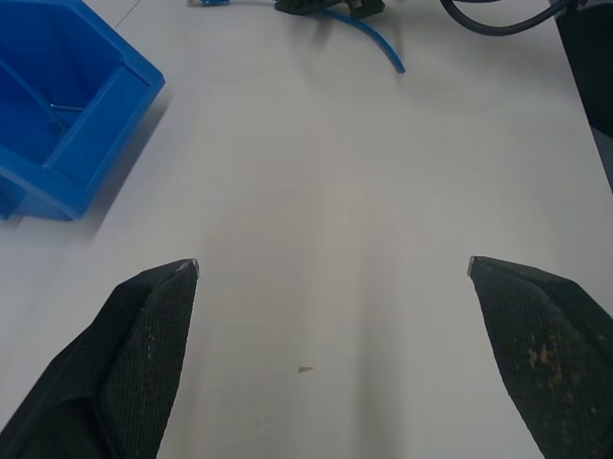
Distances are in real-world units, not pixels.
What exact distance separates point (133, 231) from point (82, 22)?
134 millimetres

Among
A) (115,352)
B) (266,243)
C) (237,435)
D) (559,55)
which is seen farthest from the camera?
(559,55)

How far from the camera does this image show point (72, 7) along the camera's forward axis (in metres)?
0.23

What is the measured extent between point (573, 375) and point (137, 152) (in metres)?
0.27

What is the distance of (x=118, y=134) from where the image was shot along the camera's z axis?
0.24 m

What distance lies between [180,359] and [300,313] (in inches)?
4.53

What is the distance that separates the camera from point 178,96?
298 mm

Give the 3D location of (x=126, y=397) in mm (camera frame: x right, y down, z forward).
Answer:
(-28, 27, 62)

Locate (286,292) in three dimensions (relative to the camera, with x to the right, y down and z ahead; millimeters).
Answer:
(-10, 32, 205)

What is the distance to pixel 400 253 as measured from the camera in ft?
0.71

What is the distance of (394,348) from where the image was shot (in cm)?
18.7

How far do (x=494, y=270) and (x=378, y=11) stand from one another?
0.32 meters

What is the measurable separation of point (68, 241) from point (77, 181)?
3.7cm

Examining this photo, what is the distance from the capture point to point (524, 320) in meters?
0.08

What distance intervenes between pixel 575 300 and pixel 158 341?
0.08 m

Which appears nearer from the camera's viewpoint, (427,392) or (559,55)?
(427,392)

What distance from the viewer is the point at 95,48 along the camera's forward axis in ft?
0.83

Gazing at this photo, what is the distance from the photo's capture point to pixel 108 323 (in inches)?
2.63

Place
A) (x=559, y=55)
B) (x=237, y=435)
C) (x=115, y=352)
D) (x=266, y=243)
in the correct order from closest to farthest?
(x=115, y=352) < (x=237, y=435) < (x=266, y=243) < (x=559, y=55)

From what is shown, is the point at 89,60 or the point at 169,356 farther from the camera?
the point at 89,60

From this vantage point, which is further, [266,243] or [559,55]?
[559,55]

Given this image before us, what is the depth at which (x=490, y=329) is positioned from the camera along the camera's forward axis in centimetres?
9.3

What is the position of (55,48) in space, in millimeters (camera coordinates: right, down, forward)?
(-166, -120, 260)
